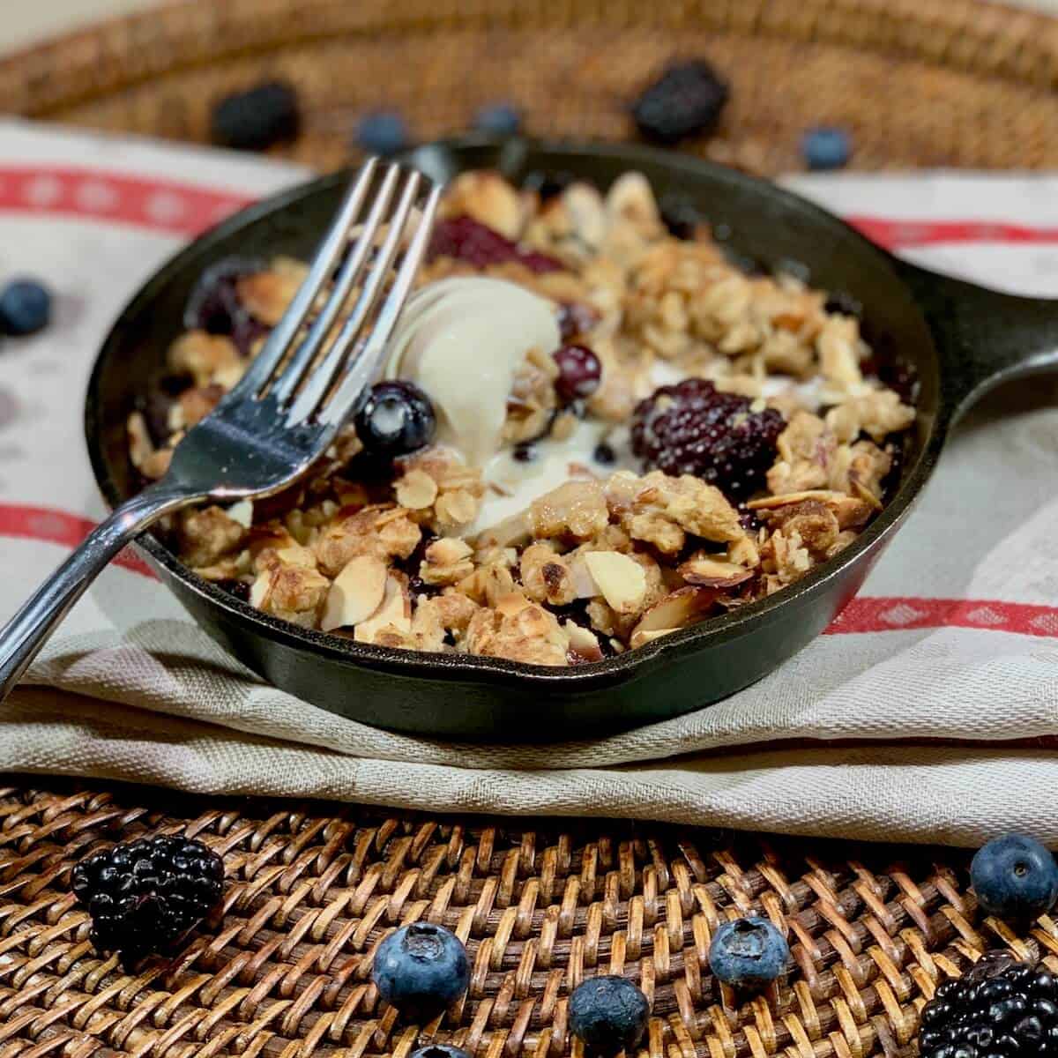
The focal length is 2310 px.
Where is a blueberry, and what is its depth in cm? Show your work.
Location: (421, 969)
Edges: (371, 977), (469, 962)
Size in the image = sqrt((469 - 371)^2 + (977 - 962)^2) = 99 px
Physical size: about 1.6 cm
Distance = focal length * physical size / size in the image = 2310 * 1.6 / 99 = 37.3 cm
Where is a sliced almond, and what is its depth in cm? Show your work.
Location: (824, 496)
Edges: (750, 501), (872, 510)
Size in the image = sqrt((872 - 750)^2 + (510 - 501)^2) = 122 px
Physical size: about 2.2 cm
Distance = focal length * physical size / size in the image = 2310 * 2.2 / 122 = 41.7 cm
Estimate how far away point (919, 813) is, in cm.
38.7
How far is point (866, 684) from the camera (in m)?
0.398
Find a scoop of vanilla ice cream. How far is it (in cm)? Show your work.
Location: (470, 354)
Edges: (449, 443), (487, 279)
Size in the image = sqrt((487 - 449)^2 + (443 - 279)^2) = 168 px
Physical size: about 3.1 cm
Distance = focal length * physical size / size in the image = 2310 * 3.1 / 168 = 42.6 cm
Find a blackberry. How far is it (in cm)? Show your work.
Location: (707, 435)
Edges: (633, 414), (774, 456)
Size in the image = sqrt((774 - 633)^2 + (456 - 414)^2) = 147 px
Physical size: about 2.7 cm
Distance = focal length * physical size / size in the image = 2310 * 2.7 / 147 = 42.4 cm
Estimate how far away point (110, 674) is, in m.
0.409
